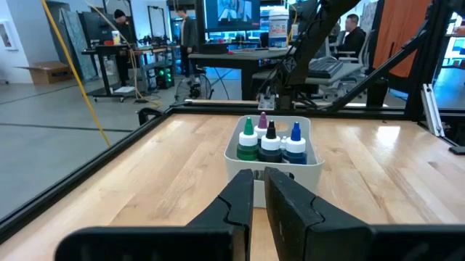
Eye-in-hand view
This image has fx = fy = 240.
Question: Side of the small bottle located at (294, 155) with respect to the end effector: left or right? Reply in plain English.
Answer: With respect to the fingers, the small bottle located at (294, 155) is located on the right.

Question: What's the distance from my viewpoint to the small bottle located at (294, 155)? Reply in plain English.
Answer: From the viewpoint of this photo, the small bottle located at (294, 155) is 0.328m away.

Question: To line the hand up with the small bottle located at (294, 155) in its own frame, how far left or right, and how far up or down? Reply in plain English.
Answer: To line the gripper up with the small bottle located at (294, 155) in its own frame, it should move 0.073m to the right and 0.086m down.

